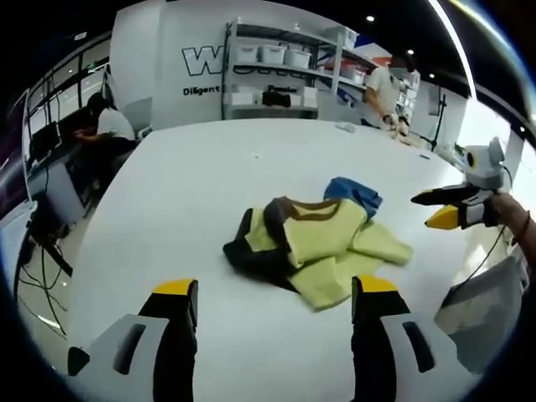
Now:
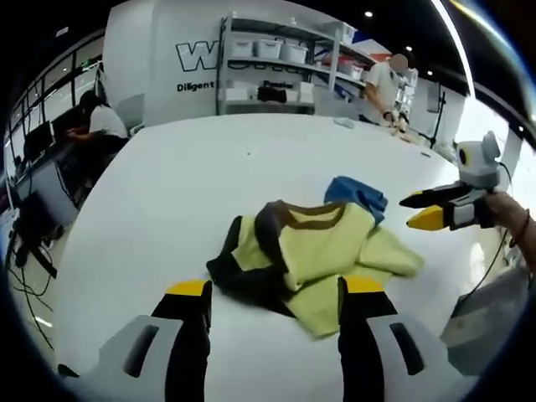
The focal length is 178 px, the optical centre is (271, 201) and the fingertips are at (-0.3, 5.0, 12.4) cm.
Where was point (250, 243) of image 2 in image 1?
[260, 229]
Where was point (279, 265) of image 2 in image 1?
[284, 248]
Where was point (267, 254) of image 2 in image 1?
[274, 238]
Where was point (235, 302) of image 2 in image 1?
[246, 279]
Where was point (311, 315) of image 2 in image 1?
[311, 290]
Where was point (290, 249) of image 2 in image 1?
[293, 235]
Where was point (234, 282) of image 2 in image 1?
[246, 262]
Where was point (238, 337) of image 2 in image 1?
[247, 309]
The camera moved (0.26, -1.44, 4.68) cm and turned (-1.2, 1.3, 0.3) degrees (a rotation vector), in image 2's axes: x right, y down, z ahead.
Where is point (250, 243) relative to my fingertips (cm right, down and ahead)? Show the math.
Same point in image 1: (260, 229)
Lens distortion: small
Corrected for the turn = (260, 229) rotated by (1.2, -1.3, -0.3) degrees = (256, 225)
Parallax in y = 225 − 243 = -18 px
Pixels from centre = 225 − 201 = 24 px
Depth = (focal length × move down − pixels from centre × move ahead) / parallax = (178 × (-1.44) − 24 × 4.68) / (-18) = (-256.32 − 112.32) / (-18) = -368.64 / (-18) = 20.5 cm
Right of the camera = (x − centre x) × depth / focal length = (250 − 271) × 20.5 / 178 = -2.4 cm
Down from the camera = (y − centre y) × depth / focal length = (243 − 201) × 20.5 / 178 = 4.8 cm
From the fingertips = (right, down, depth) − fingertips = (-2.4, 4.8, 20.5) − (-0.3, 5.0, 12.4) = (-2.1, -0.2, 8.1) cm
Between the fingers? no
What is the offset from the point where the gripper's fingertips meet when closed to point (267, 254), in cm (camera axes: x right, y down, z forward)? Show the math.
Same point in image 1: (274, 238)
Lens distortion: small
Corrected for the turn = (274, 238) rotated by (1.2, -1.3, -0.3) degrees = (270, 234)
Parallax in y = 234 − 254 = -20 px
Pixels from centre = 234 − 201 = 33 px
Depth = (focal length × move down − pixels from centre × move ahead) / parallax = (178 × (-1.44) − 33 × 4.68) / (-20) = (-256.32 − 154.44) / (-20) = -410.76 / (-20) = 20.5 cm
Right of the camera ≈ -0.5 cm
Down from the camera ≈ 6.3 cm
From the fingertips = (right, down, depth) − fingertips = (-0.5, 6.3, 20.5) − (-0.3, 5.0, 12.4) = (-0.2, 1.3, 8.1) cm
Between the fingers? no
